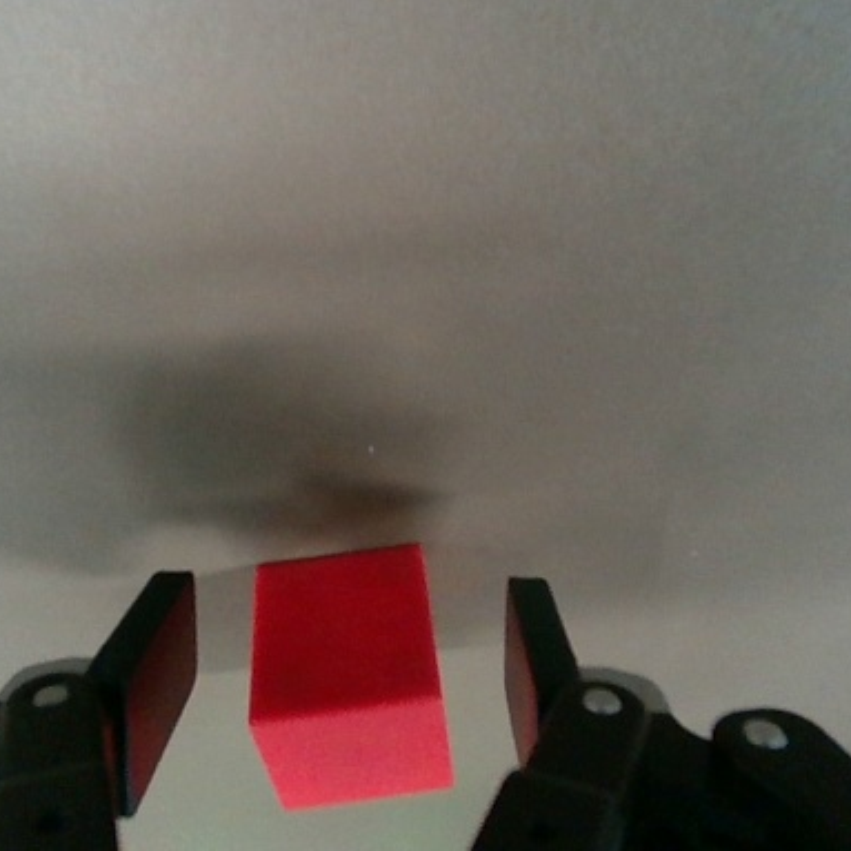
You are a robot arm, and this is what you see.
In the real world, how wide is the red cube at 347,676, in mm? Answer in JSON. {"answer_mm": 35}
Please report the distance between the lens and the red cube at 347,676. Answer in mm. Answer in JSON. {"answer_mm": 156}
